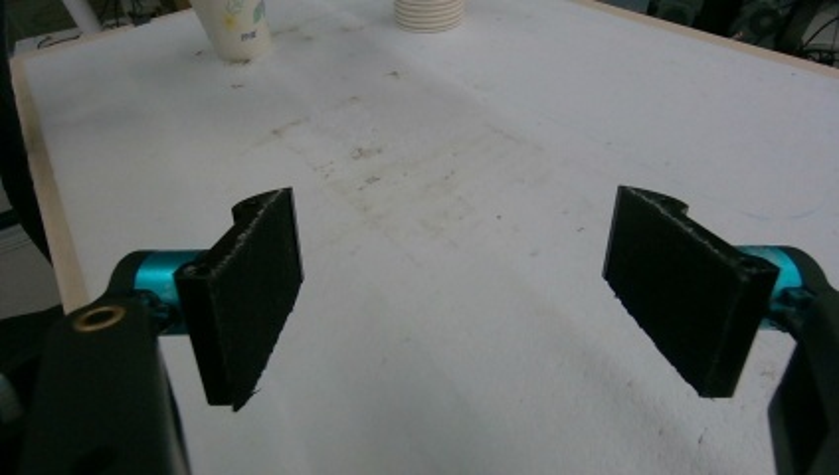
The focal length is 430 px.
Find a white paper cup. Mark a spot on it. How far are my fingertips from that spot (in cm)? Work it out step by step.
Where the fingertips would meet: pixel (453, 262), depth ≈ 11.2 cm
White paper cup: pixel (234, 22), depth ≈ 37.9 cm
Ahead = object depth - fingertip depth = 37.9 - 11.2 = 26.7 cm
Right of the fingertips ≈ -17.3 cm
Down from the fingertips ≈ -19.7 cm
Straight-line distance = √(ahead² + right² + down²) = √(26.7² + (-17.3)² + (-19.7)²) = 37.4 cm
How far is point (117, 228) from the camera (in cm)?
25.3
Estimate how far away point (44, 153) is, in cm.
31.3
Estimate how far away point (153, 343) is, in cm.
6.1
